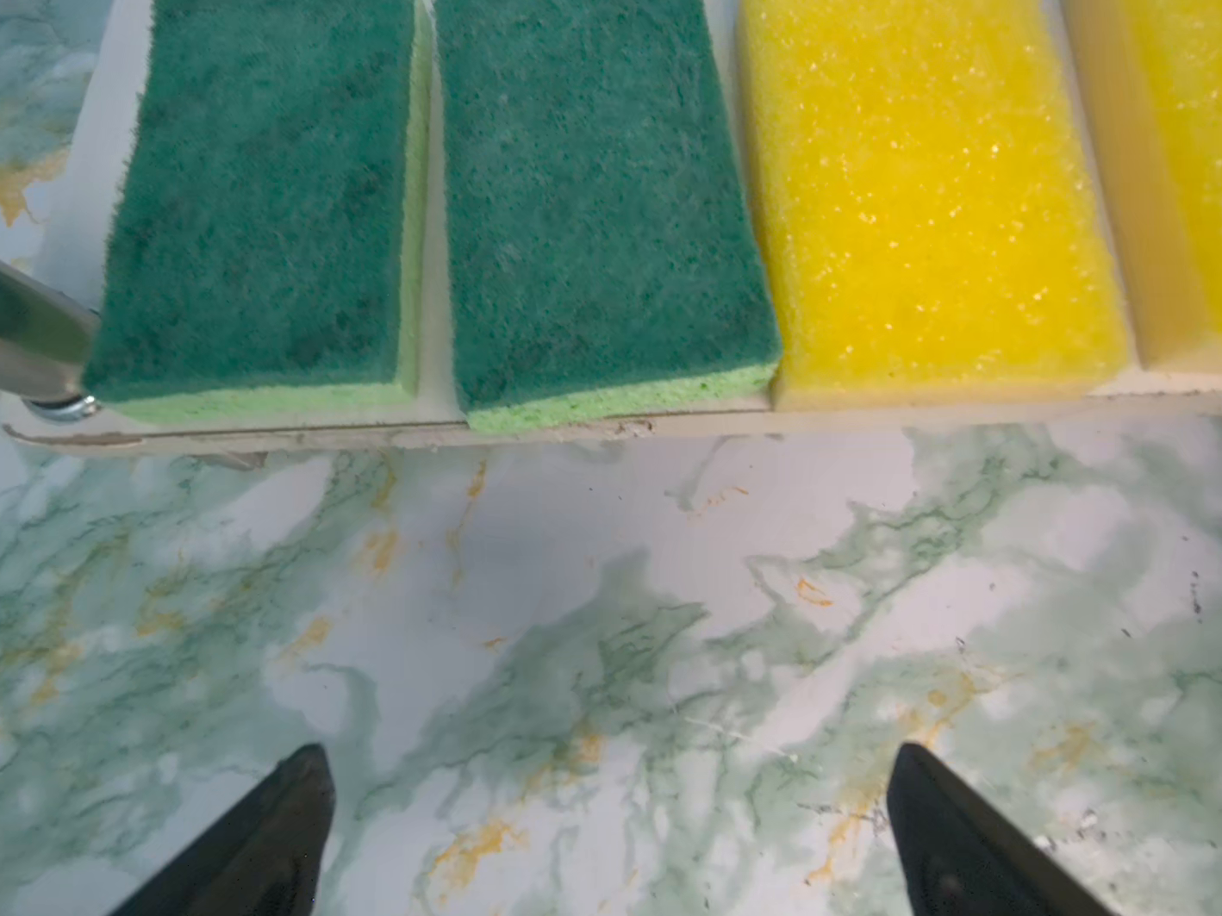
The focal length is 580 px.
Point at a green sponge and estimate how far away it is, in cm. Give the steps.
Position in the image: (607, 279)
Endpoints: (448, 208), (735, 168)
Apparent size = √((735 − 448)² + (208 − 168)²) = 290 px
Real size ≈ 6.7 cm
Depth = focal length × real size ÷ apparent size = 580 × 6.7 ÷ 290 = 13.4 cm
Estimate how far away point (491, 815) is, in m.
0.177
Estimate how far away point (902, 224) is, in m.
0.126
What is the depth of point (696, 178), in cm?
13.3
